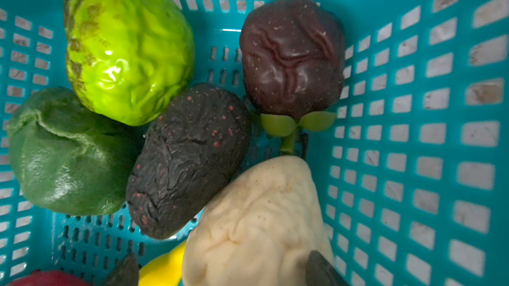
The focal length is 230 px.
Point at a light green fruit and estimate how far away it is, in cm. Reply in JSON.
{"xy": [126, 45], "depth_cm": 11.0}
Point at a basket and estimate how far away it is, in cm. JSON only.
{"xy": [434, 107], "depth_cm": 7.7}
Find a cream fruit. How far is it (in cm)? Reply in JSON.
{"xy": [254, 232], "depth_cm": 10.0}
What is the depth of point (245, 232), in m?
0.10
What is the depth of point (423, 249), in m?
0.07
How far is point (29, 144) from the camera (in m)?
0.12
